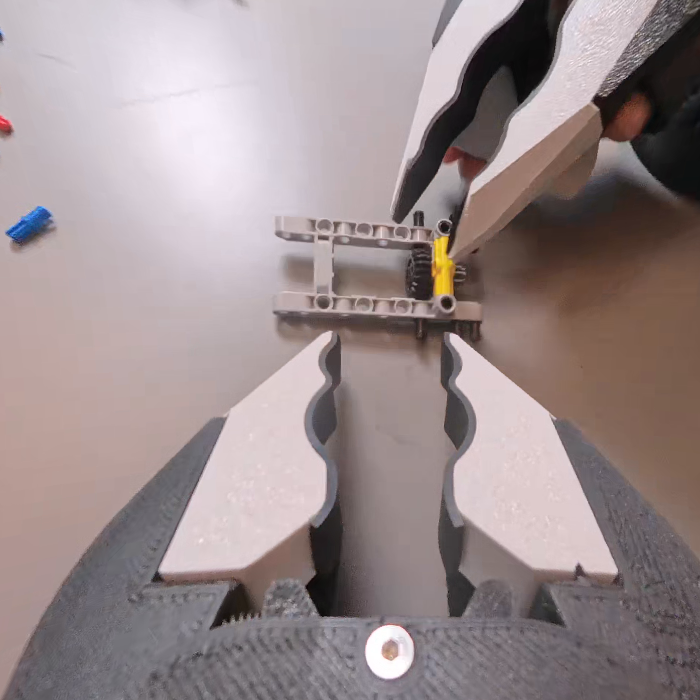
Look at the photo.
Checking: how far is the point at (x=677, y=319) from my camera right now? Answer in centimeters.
About 19.8 centimeters.
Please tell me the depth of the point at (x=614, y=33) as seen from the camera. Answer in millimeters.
About 121 millimeters.
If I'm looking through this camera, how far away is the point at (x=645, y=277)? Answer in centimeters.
About 20.6 centimeters.
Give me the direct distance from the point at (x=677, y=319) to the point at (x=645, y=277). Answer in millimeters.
About 28 millimeters.
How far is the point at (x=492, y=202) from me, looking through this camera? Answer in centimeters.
About 14.4 centimeters.
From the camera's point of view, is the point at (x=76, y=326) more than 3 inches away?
Yes.
